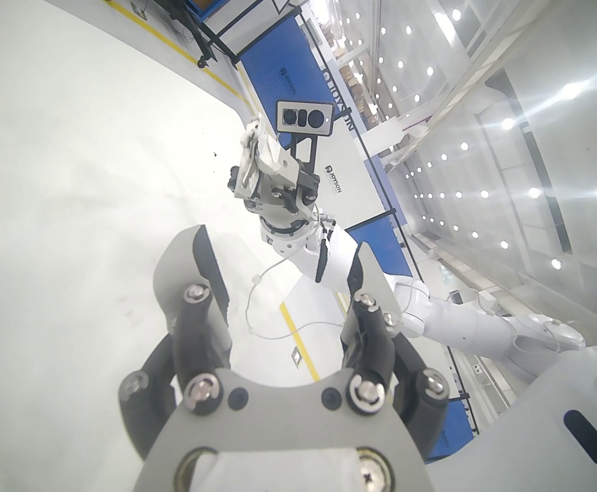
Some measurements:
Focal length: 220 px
I want to know how far the point at (443, 195) is from the camera. (Unit: m)

5.64 metres

depth from camera for the point at (534, 255)
(Unit: m)

3.81 metres

How much distance lies between the point at (534, 255) and the point at (388, 5), point to point (m)?

5.56 metres

How far is the point at (249, 223) away from the point at (337, 219) (m)?

2.81 metres

What is the depth value of the point at (337, 219) (m)?

3.24 metres

What is the direct line distance between the point at (510, 116) and the point at (443, 195) (m)?

2.69 metres

What's the distance from my viewpoint to the point at (388, 5) (m)?

3.99 metres

